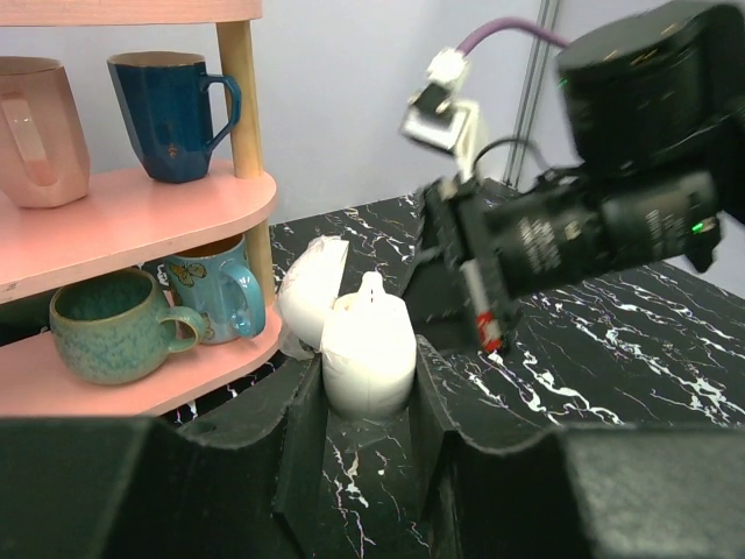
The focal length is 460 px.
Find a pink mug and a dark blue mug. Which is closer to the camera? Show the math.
Pink mug: at (44, 160), depth ≈ 35.2 cm
Dark blue mug: at (161, 86), depth ≈ 39.0 cm
Depths: 35.2 < 39.0
Closer to the camera: pink mug
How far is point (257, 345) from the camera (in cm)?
50.6
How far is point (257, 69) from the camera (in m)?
0.66
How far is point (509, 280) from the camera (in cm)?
24.7
